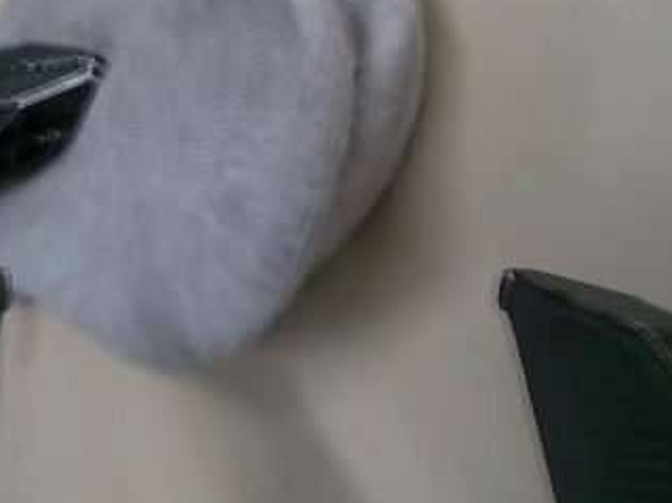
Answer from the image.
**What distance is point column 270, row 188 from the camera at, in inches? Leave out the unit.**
5

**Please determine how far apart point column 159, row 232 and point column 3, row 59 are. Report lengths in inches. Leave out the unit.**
3

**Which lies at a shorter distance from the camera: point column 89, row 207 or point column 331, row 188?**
point column 331, row 188

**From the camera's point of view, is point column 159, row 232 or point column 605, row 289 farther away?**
point column 159, row 232

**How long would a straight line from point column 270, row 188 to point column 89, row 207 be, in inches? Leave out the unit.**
3

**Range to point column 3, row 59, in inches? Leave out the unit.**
7

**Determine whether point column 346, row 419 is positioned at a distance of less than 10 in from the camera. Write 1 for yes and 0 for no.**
1

